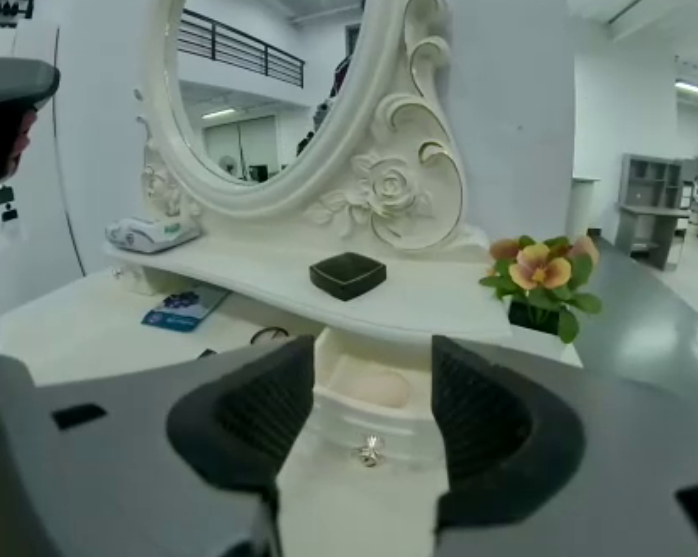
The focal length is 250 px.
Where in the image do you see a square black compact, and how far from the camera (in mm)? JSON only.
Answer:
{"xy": [348, 275], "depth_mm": 266}

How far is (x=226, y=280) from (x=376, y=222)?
0.203 m

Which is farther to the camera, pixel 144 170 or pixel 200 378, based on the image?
pixel 144 170

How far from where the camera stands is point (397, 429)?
16.7cm

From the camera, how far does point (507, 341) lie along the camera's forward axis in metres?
0.193

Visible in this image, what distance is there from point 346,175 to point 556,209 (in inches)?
10.97

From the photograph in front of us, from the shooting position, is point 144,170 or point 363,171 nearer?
point 363,171

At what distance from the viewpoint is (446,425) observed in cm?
10.4

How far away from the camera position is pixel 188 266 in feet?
1.141

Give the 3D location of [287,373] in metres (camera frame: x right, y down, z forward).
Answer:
(-0.024, 0.037, 0.100)

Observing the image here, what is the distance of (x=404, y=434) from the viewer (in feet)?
0.549

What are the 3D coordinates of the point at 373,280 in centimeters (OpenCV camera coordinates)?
(2.6, 0.2, 27.1)

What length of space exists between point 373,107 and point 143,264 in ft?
1.443

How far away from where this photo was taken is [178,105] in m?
0.398

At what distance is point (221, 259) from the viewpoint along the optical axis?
1.204 feet

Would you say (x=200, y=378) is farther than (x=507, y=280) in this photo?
No

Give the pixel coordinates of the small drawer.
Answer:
(373,390)

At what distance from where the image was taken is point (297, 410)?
0.355 feet

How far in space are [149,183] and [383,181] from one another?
0.518m
